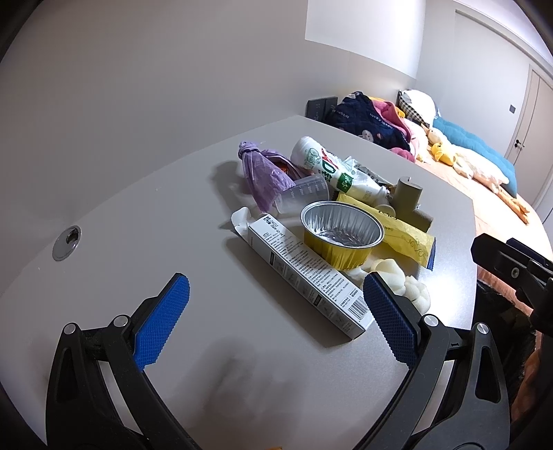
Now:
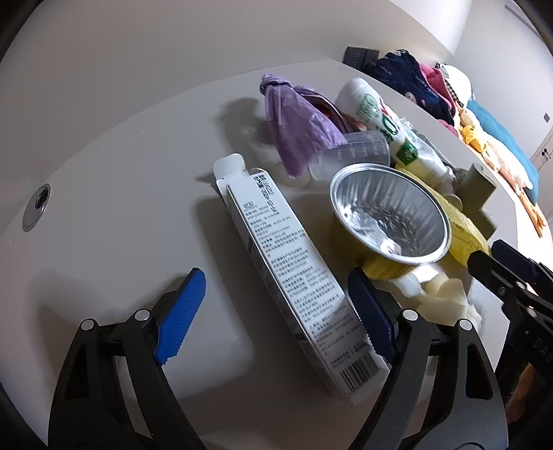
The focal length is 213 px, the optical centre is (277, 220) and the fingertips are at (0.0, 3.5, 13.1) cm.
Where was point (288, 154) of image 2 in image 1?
[260, 199]
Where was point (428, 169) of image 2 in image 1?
[364, 191]
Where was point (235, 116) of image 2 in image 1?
[223, 176]
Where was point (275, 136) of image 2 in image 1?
[251, 188]
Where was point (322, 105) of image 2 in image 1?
[281, 161]
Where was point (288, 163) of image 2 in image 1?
[261, 204]
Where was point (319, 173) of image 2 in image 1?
[282, 209]
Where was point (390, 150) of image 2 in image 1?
[328, 185]
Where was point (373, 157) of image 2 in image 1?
[316, 192]
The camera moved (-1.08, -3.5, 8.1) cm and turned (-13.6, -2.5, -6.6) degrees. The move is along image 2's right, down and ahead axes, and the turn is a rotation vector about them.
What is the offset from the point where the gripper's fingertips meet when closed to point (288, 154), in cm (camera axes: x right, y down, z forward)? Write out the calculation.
Match in image 1: (260, 199)
Lens distortion: small
Without the rotation = (260, 199) rotated by (13.6, 2.5, 6.6) degrees = (274, 145)
Parallax in x = 274 - 288 = -14 px
Pixels from centre = 274 - 277 = -3 px
Depth = (focal length * move right - pixels from centre * move ahead) / parallax = (213 * (-1.08) - (-3) * 8.1) / (-14) = (-230.04 - (-24.3)) / (-14) = -205.74 / (-14) = 14.7 cm
Right of the camera ≈ 0.8 cm
Down from the camera ≈ -4.7 cm
From the fingertips = (right, down, depth) - fingertips = (0.8, -4.7, 14.7) - (0.0, 3.5, 13.1) = (0.8, -8.2, 1.6) cm
Between the fingers? no
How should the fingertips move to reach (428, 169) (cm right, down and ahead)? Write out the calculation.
Match in image 1: (364, 191)
Lens distortion: too large to triangulate
Depth by eye ≈ 15.8 cm
Right of the camera ≈ 14.1 cm
Down from the camera ≈ -4.7 cm
From the fingertips = (right, down, depth) - fingertips = (14.1, -4.7, 15.8) - (0.0, 3.5, 13.1) = (14.1, -8.2, 2.7) cm
Between the fingers? no
